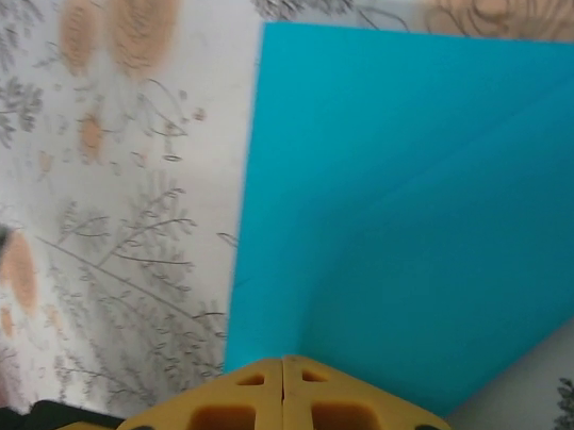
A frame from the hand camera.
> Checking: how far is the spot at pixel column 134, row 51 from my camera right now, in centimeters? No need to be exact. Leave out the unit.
13
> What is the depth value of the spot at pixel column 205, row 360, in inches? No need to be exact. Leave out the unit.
5
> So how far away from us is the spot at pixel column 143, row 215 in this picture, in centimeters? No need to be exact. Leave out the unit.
14
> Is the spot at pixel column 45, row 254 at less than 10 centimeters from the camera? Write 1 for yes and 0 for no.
0
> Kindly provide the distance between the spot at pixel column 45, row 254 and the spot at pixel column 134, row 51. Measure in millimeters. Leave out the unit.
122
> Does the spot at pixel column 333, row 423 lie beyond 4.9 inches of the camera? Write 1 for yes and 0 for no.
0
